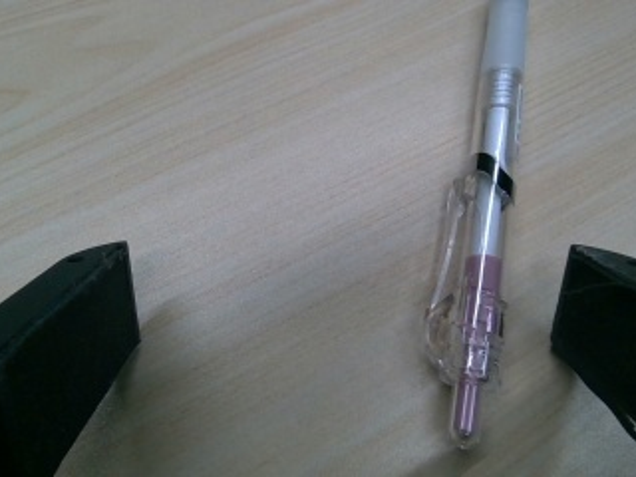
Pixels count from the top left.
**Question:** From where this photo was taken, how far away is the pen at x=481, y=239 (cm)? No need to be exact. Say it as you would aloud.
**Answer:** Eleven centimetres.

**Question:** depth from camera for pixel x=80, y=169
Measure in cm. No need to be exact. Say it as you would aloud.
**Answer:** Twelve centimetres.

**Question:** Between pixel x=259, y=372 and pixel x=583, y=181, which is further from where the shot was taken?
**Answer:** Pixel x=583, y=181.

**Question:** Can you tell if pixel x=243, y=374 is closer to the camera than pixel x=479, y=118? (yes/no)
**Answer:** Yes.

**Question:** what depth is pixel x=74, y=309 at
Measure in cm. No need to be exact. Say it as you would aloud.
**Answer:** Seven centimetres.

